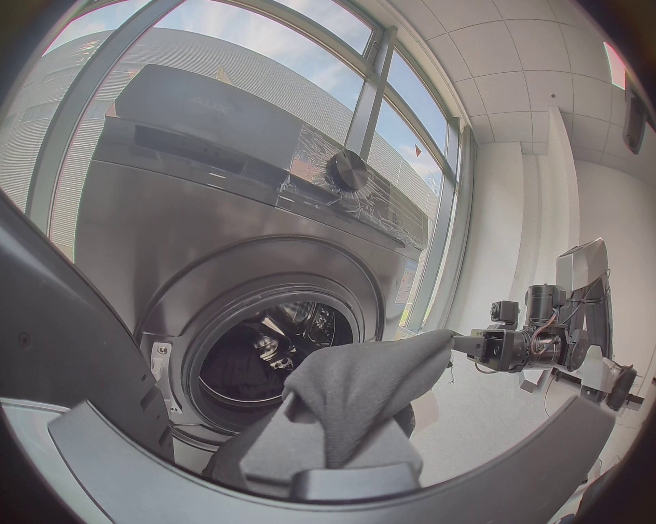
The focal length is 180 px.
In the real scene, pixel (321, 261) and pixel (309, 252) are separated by 26 mm, point to point.
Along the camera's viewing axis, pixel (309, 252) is 231 mm out.
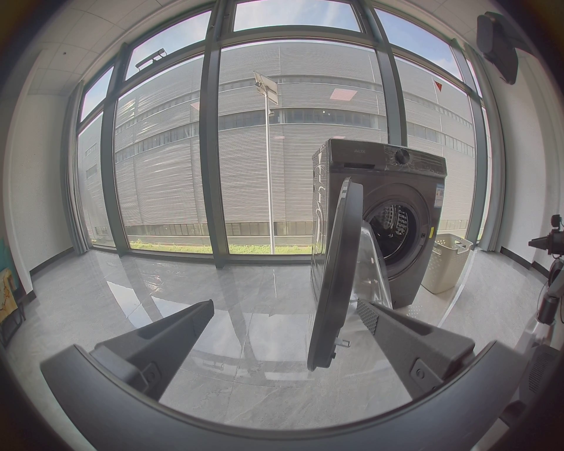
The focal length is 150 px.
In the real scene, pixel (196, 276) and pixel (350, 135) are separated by 1642 mm, point to point.
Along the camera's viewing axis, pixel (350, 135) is 1014 mm out.
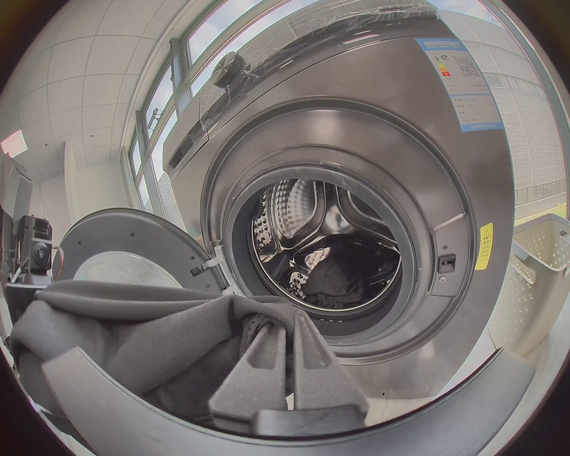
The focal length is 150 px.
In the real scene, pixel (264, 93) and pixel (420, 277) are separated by 286 mm, point to point.
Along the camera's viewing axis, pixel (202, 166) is 245 mm out.
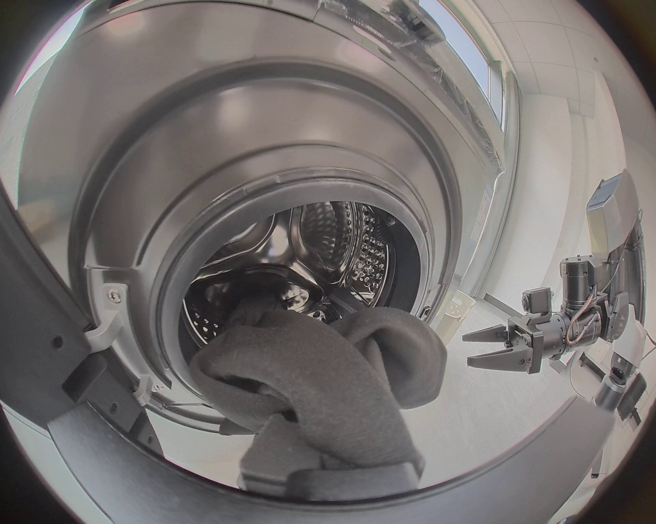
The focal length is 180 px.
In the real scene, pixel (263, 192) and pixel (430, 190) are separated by 161 mm, point to point.
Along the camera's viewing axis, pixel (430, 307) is 278 mm out.
